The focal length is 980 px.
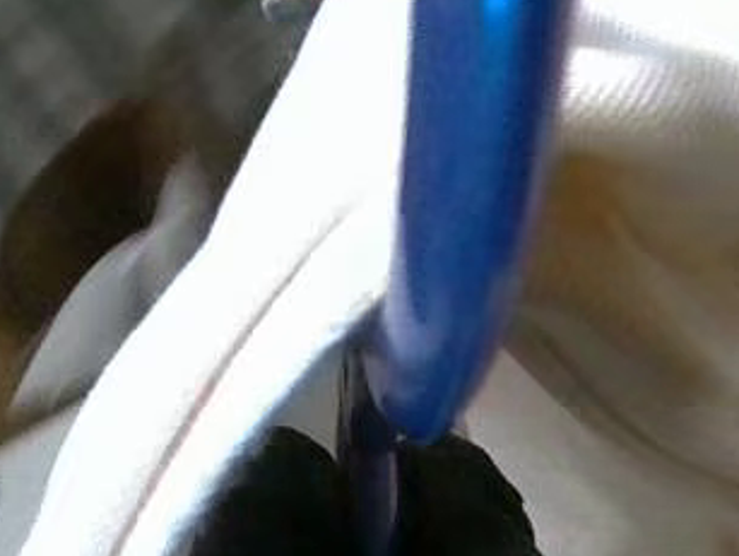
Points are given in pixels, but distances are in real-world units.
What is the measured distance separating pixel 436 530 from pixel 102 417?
28 millimetres

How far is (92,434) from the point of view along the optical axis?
0.074m

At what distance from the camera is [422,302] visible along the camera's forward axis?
0.212 ft

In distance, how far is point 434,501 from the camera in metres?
0.075

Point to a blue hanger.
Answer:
(465, 107)

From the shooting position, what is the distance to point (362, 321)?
2.80 inches

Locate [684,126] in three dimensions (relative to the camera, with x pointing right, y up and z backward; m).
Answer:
(0.028, 0.013, -0.092)

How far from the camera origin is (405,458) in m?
0.079

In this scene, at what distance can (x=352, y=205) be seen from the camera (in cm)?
7.7

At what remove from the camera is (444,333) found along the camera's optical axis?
6.6 cm

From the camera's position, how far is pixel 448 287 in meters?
0.062

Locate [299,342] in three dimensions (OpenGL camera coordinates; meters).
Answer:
(-0.005, -0.005, -0.072)
